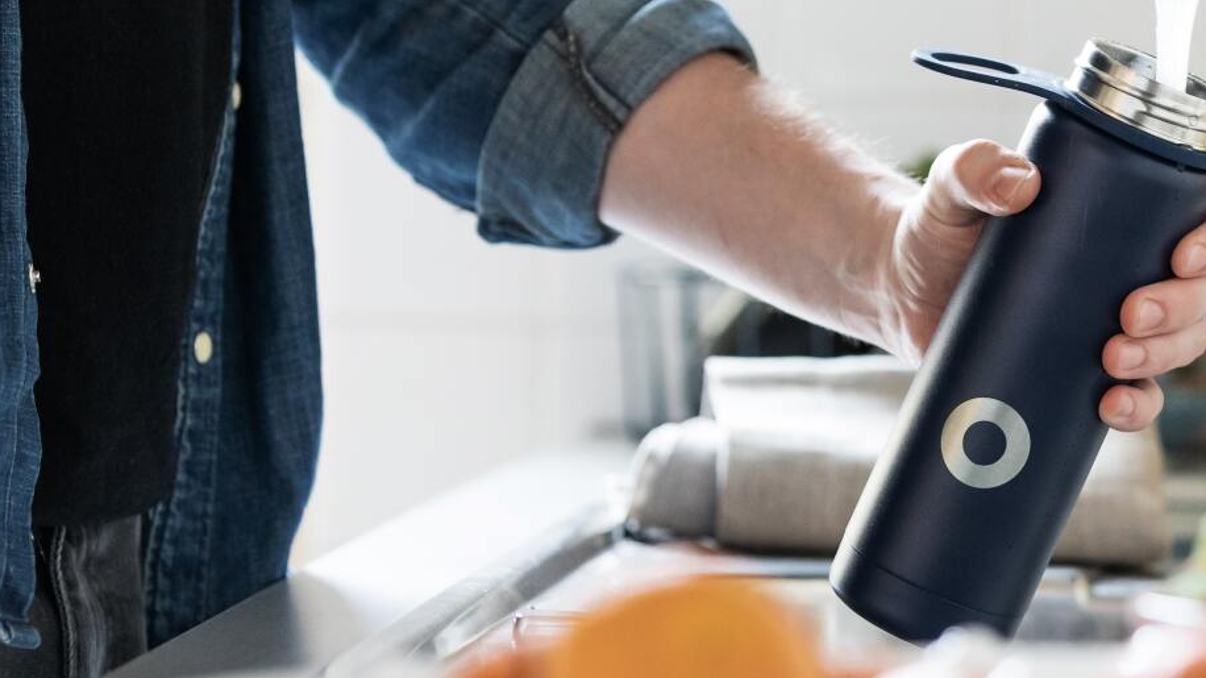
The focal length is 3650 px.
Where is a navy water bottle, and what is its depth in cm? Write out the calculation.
Position in the image: (1027, 345)
Edge pixels: (906, 637), (1148, 57)
Apparent size = √((1148 − 906)² + (637 − 57)²) = 628 px
Real size ≈ 21.6 cm
Depth = focal length × real size / apparent size = 3650 × 21.6 / 628 = 125.5 cm
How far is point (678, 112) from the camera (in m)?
1.63
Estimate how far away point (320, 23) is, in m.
1.78
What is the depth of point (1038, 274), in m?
1.25
